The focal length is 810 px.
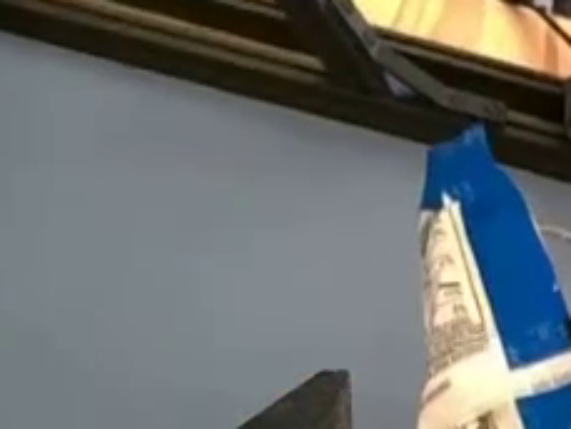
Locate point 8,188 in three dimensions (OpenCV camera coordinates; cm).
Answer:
(-11.5, -1.0, 38.0)

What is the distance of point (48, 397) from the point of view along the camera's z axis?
30.3cm

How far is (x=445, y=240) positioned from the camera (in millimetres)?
155

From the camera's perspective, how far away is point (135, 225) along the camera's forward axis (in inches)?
14.56

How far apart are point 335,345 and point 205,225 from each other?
8.5 centimetres

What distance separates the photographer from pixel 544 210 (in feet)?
1.322

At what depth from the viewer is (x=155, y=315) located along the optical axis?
33.3cm

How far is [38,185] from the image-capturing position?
0.383 metres

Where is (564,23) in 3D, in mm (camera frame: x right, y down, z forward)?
(195, -134, 556)

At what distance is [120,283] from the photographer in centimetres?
34.5

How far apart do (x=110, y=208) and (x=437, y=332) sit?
9.84 inches

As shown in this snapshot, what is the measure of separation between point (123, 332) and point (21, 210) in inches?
3.15

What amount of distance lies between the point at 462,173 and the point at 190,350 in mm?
188

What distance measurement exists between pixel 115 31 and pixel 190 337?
0.193 metres

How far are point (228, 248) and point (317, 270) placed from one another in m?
0.040

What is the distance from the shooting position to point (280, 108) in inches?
17.52

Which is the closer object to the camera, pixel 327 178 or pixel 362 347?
pixel 362 347

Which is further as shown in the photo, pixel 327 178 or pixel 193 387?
pixel 327 178

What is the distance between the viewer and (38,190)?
381 millimetres

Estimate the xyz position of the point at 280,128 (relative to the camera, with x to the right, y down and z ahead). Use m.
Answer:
(0.000, -0.044, 0.432)
